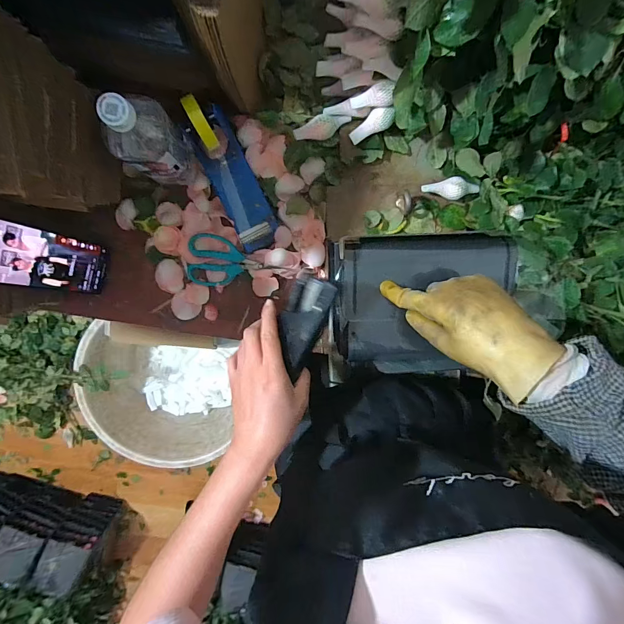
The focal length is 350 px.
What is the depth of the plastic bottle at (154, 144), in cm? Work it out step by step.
Edge pixels: (106, 92), (182, 185)
Real span across the view ≈ 14.6 cm
Apparent span = √((182 - 106)² + (185 - 92)²) = 120 px
Depth = focal length · real span / apparent span = 350 · 14.6 / 120 = 42.6 cm
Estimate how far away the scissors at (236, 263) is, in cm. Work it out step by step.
Edge pixels: (187, 241), (299, 272)
Real span across the view ≈ 18.3 cm
Apparent span = √((299 - 187)² + (272 - 241)²) = 116 px
Depth = focal length · real span / apparent span = 350 · 18.3 / 116 = 55.2 cm
